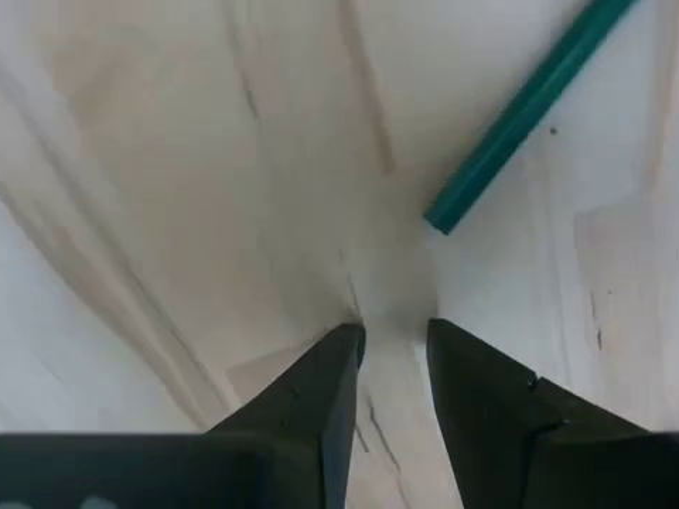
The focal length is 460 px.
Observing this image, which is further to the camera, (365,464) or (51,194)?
(365,464)

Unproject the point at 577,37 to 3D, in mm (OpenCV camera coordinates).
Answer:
(43, -39, 82)

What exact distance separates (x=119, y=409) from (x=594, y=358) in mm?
117

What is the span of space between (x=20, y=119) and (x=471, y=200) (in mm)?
84

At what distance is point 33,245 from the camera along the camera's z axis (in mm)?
89

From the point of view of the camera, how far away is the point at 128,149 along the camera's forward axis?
0.275ft

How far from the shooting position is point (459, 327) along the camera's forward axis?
0.326 feet

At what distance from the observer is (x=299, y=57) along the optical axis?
0.08 meters

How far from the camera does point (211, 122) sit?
0.273ft

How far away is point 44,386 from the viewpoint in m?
0.10

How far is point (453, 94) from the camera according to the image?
85 mm

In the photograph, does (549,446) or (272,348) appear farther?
(272,348)

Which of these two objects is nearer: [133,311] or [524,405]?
[524,405]

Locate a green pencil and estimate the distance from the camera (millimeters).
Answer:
[531,105], 86 millimeters

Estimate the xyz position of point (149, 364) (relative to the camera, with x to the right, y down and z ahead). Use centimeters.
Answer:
(-4.2, 2.4, 10.3)

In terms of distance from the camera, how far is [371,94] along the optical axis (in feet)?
0.28

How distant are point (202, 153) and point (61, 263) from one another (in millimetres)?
37
